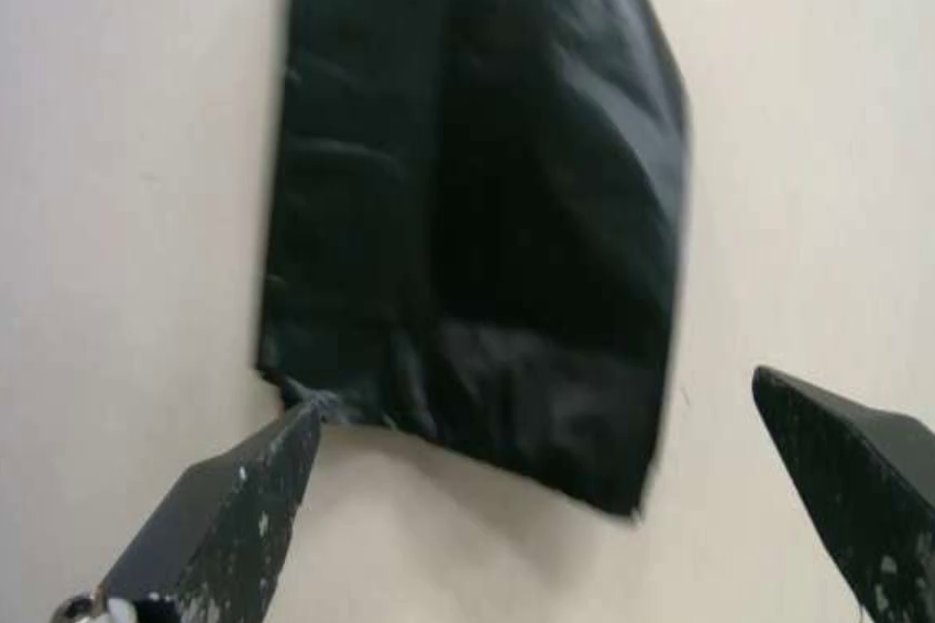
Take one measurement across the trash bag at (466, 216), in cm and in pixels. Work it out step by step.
True span ≈ 29.1 cm
Endpoints: (272, 199), (680, 236)
Span in pixels = √((680 - 272)² + (236 - 199)²) = 410 px
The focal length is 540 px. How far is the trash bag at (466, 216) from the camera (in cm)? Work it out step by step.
Distance = focal length × true span / span in pixels = 540 × 29.1 / 410 = 38.3 cm
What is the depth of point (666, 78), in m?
0.340
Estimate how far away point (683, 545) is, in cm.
41.9
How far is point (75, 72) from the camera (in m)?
0.508
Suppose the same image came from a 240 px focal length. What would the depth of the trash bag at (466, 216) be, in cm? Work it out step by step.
Distance = focal length × true span / span in pixels = 240 × 29.1 / 410 = 17.0 cm
